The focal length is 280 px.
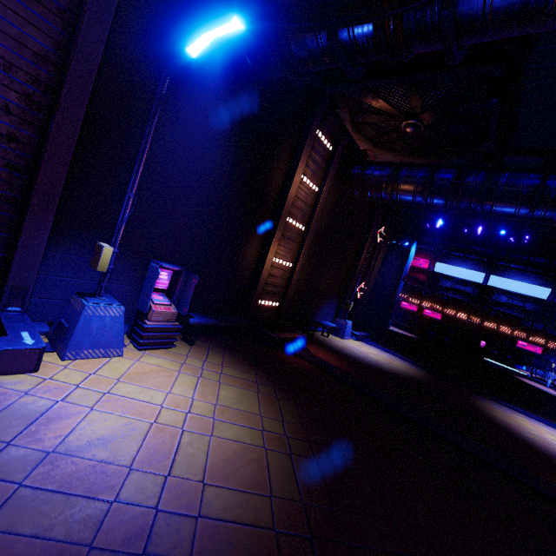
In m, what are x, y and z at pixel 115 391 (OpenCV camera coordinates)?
(-2.68, 1.86, 4.57)

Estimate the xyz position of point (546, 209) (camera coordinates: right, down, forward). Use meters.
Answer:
(9.23, -2.34, 9.54)

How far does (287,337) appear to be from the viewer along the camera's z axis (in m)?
10.0

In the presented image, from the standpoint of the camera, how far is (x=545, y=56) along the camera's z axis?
6375mm

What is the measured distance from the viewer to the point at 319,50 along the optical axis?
229 inches

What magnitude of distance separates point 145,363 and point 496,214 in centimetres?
1289

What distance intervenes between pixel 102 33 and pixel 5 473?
21.7 ft

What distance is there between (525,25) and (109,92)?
7171 millimetres

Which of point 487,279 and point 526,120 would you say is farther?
point 487,279

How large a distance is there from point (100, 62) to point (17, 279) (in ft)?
13.7

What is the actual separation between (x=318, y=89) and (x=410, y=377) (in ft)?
39.8

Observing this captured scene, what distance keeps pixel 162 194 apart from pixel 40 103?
2662 millimetres

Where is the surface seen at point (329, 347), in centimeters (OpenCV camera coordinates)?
(236, 315, 1269)

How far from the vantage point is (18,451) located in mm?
3037

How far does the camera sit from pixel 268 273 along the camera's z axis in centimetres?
1082

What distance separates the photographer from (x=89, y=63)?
4887mm

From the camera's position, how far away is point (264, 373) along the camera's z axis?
734 cm

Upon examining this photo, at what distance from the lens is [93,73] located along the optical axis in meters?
4.97

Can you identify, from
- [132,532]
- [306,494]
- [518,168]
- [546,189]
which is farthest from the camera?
[518,168]

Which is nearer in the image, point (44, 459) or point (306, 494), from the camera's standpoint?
point (44, 459)

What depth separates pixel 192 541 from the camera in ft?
8.96

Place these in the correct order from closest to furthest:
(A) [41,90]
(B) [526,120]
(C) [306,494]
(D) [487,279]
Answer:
1. (C) [306,494]
2. (A) [41,90]
3. (B) [526,120]
4. (D) [487,279]

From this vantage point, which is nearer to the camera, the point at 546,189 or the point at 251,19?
the point at 251,19
